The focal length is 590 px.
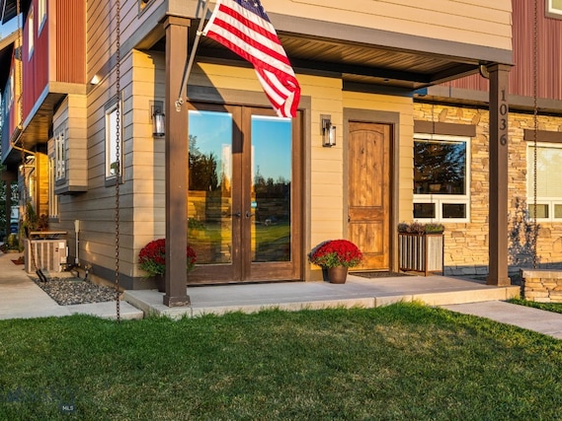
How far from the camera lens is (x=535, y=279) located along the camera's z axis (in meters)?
7.48

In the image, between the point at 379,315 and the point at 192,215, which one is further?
the point at 192,215

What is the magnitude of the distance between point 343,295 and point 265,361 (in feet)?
8.31

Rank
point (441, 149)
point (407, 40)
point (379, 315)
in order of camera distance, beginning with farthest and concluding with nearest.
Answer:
1. point (441, 149)
2. point (407, 40)
3. point (379, 315)

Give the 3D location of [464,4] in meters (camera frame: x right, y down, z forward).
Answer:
(2.38, -2.67, 7.64)

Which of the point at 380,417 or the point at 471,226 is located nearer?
the point at 380,417

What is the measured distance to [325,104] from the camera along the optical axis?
8.30 m

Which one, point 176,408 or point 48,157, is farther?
point 48,157

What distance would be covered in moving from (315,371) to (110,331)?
2.00m

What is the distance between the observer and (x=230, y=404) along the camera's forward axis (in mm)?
3513

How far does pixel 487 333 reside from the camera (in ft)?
17.8

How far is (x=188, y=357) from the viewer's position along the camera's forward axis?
4.44m

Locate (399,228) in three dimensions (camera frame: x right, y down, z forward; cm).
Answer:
(182, 27, 906)

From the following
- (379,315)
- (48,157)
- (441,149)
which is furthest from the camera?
(48,157)

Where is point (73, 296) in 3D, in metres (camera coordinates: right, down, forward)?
(-2.70, 1.12, 7.62)

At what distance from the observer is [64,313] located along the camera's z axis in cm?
621

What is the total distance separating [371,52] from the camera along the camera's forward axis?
7.64 metres

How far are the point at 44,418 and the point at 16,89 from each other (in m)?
13.4

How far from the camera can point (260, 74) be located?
19.6ft

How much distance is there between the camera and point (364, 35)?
693cm

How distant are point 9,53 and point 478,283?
14156 mm

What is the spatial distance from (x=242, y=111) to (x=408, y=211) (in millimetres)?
3202

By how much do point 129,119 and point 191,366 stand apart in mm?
4065
